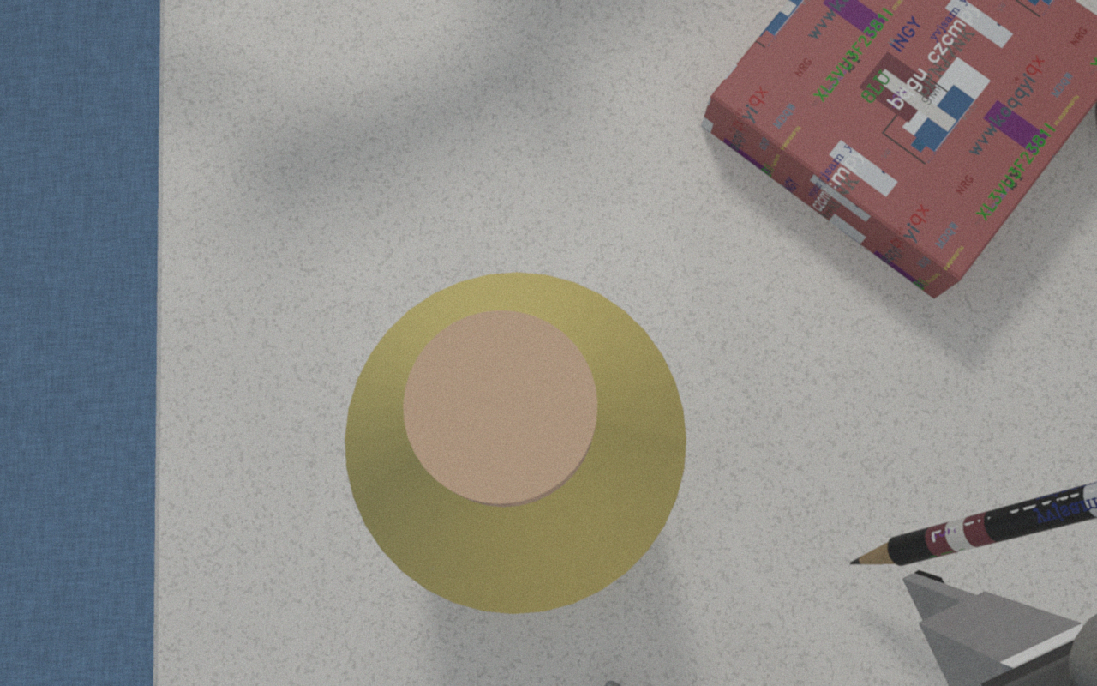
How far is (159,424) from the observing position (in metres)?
0.366

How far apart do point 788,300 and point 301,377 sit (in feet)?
0.491

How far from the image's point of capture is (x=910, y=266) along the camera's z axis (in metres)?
0.359

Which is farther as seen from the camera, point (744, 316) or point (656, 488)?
point (744, 316)

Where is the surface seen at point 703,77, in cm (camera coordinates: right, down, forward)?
(4.9, -8.3, 38.2)

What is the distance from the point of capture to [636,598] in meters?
0.354

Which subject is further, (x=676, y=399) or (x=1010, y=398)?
(x=1010, y=398)

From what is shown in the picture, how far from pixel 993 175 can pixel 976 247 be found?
0.022 meters

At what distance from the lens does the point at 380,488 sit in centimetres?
22.7

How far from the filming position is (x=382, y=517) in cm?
23.0

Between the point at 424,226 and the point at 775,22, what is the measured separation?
0.398ft

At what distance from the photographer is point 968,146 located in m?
0.349

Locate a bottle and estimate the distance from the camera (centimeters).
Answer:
[515, 442], 18.6 centimeters

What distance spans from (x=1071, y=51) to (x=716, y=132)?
0.105 m

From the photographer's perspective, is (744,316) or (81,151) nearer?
(744,316)

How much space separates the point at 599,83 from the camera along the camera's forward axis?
1.253 ft

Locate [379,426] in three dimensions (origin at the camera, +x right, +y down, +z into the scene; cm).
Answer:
(-3.1, 1.6, 22.5)

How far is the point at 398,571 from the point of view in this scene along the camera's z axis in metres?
0.357
